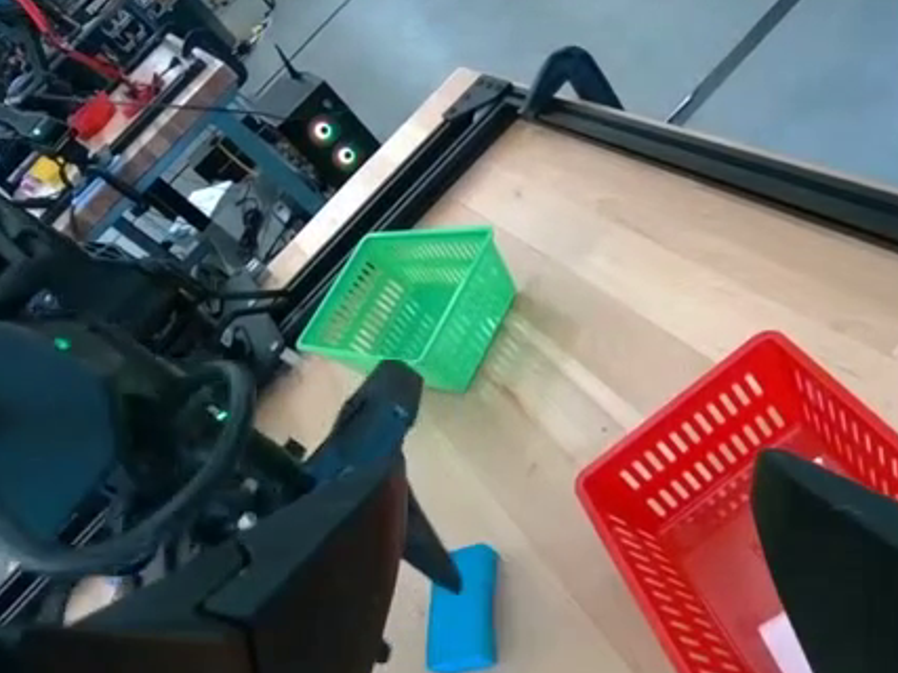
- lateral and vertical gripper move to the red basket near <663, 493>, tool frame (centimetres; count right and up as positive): 5.5, -11.5
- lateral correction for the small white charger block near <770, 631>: right
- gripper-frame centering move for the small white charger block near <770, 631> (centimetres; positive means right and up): 8.3, -12.9
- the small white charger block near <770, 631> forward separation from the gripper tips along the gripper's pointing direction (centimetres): 11.0
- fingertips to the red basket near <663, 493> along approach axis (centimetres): 18.7
